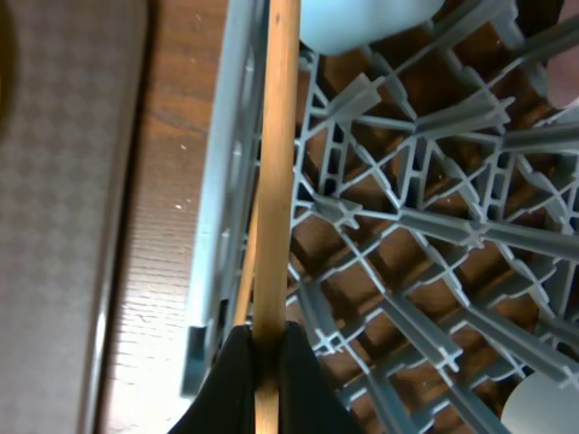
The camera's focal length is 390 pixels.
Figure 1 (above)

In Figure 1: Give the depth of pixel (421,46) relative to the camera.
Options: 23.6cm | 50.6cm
23.6cm
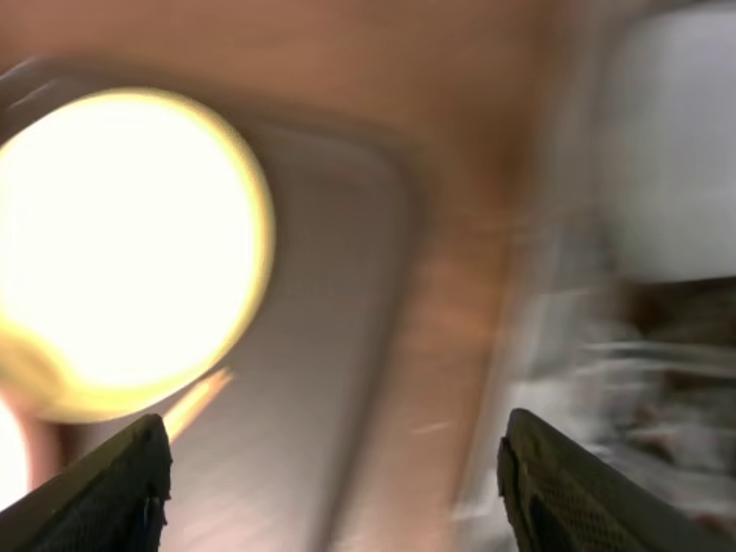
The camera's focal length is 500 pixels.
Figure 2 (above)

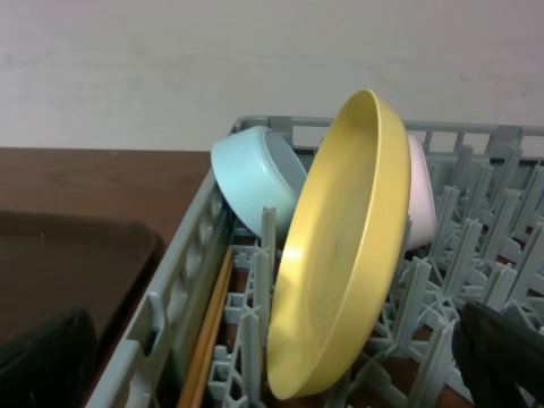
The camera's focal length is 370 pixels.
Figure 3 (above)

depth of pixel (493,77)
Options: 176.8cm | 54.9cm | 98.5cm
54.9cm
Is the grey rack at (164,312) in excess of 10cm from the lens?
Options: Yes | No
Yes
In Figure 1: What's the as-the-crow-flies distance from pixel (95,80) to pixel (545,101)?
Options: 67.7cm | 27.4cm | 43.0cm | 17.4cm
27.4cm
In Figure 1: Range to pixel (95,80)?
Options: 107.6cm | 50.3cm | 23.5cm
23.5cm
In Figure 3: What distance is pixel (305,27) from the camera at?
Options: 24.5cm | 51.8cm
51.8cm
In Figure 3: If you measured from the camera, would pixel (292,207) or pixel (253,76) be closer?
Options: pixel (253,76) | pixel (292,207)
pixel (292,207)
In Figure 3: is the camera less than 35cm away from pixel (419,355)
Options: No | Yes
Yes
